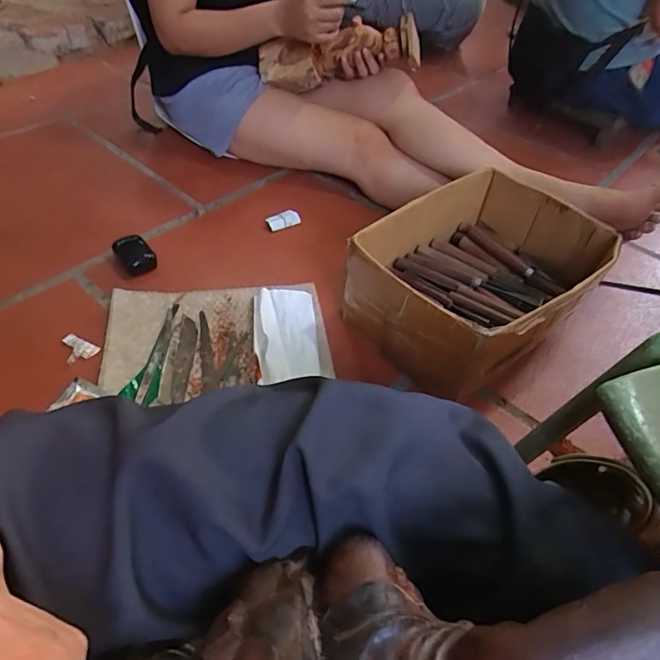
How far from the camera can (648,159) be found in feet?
3.622

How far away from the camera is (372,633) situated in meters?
0.233

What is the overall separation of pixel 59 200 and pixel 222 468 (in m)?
0.848

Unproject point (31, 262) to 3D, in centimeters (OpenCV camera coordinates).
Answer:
(-50.2, -11.3, 79.9)

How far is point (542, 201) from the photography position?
0.704m

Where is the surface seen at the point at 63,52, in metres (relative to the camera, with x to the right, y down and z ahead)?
(-0.701, -0.729, 1.251)

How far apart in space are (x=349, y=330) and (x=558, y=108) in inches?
32.70

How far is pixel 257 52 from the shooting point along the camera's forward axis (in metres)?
0.899

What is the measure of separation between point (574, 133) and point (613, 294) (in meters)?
0.548

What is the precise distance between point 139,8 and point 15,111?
46.7 cm

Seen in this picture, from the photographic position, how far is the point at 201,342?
67.5 cm

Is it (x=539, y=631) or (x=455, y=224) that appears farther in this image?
(x=455, y=224)

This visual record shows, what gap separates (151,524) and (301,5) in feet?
2.683

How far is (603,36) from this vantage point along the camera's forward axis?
98.6cm

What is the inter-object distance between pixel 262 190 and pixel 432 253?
0.371 metres

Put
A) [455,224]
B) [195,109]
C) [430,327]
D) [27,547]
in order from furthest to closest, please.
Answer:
[195,109], [455,224], [430,327], [27,547]

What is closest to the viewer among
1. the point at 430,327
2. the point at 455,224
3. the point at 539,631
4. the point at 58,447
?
the point at 539,631

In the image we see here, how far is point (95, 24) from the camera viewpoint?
1.296 meters

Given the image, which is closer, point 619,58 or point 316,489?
point 316,489

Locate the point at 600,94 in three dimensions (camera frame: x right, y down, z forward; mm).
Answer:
(597, -521, 1052)

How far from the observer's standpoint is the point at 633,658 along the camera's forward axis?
0.626ft

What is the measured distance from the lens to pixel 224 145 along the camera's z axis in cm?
98.8

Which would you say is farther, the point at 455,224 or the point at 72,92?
the point at 72,92
